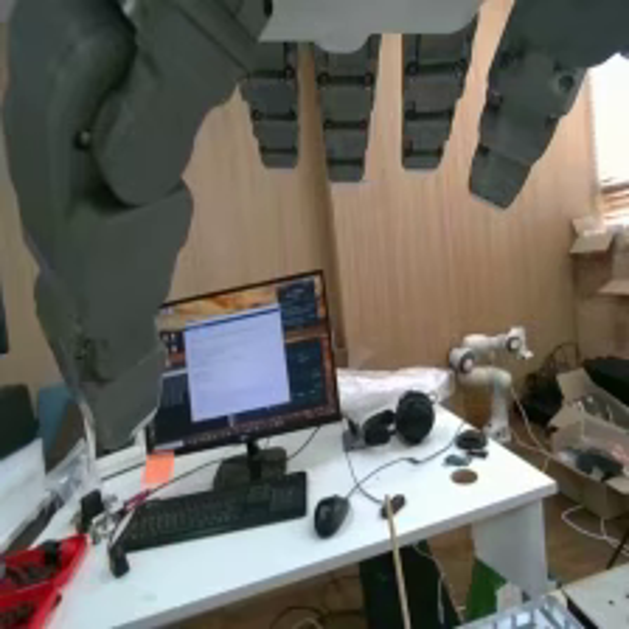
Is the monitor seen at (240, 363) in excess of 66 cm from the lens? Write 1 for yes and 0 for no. 1
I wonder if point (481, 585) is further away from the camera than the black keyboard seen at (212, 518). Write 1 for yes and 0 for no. 1
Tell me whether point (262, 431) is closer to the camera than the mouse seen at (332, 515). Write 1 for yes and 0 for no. 0
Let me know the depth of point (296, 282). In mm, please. 1070 mm.
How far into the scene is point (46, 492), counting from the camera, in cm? 119.0 cm.
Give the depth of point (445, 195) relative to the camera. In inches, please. 107.4 in.
